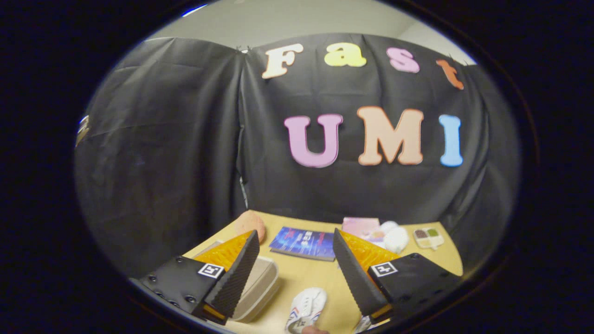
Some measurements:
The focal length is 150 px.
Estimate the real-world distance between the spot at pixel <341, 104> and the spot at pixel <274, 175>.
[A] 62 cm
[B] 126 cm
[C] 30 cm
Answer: [A] 62 cm
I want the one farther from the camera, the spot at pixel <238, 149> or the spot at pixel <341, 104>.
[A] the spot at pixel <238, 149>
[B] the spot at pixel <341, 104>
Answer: [A] the spot at pixel <238, 149>
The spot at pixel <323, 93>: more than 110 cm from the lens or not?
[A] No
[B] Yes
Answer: [A] No
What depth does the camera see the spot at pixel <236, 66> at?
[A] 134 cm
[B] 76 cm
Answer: [B] 76 cm
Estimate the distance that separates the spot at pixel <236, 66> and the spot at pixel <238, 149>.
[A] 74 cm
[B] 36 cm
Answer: [A] 74 cm
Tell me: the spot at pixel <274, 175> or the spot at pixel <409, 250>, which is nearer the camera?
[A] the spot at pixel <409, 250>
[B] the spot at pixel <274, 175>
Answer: [A] the spot at pixel <409, 250>
